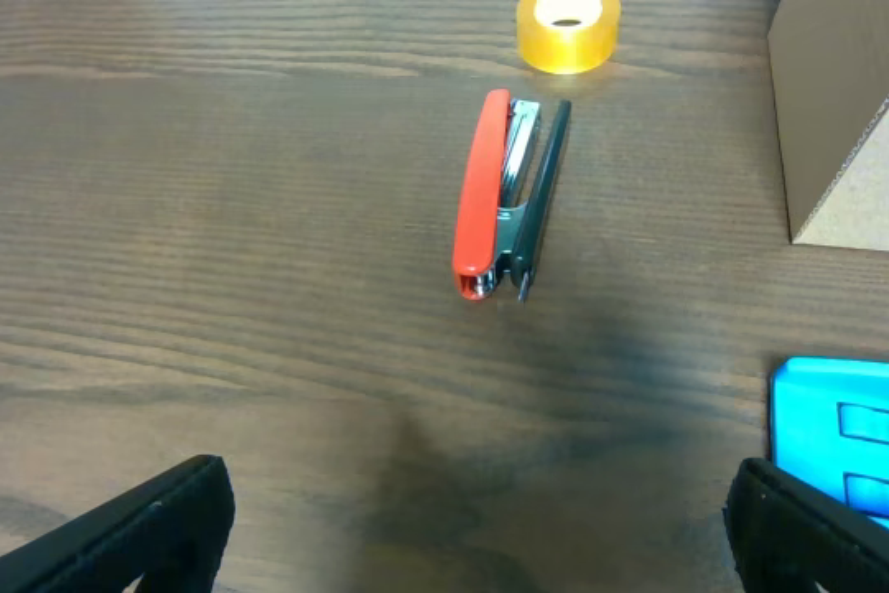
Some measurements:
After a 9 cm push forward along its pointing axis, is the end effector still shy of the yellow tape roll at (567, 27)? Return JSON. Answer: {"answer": true}
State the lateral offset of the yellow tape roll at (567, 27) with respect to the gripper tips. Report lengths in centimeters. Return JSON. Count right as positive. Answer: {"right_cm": 4.4}
